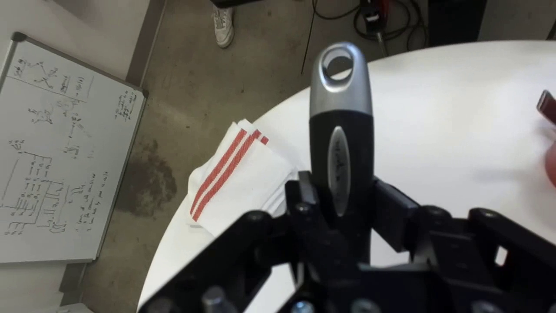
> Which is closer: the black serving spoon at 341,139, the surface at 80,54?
The closer one is the black serving spoon at 341,139.
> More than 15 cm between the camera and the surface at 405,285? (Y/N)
N
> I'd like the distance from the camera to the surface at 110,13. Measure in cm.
I'd estimate 159.4 cm.
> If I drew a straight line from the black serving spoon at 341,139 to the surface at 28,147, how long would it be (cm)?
That's roughly 161.7 cm.
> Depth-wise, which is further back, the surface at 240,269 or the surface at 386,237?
The surface at 386,237 is deeper.
